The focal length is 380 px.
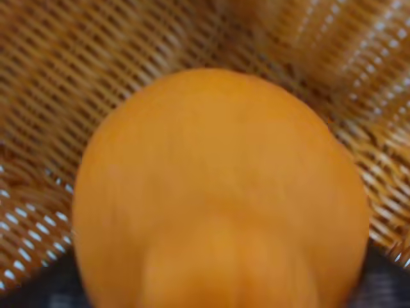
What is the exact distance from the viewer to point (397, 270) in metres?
0.102

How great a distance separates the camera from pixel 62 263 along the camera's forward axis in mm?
109

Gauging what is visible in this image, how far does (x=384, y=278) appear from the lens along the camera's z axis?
107mm

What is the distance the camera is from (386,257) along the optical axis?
0.109 metres

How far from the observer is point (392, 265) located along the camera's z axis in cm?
10.4

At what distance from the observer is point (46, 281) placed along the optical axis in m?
0.099

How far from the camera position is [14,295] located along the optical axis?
0.085 m
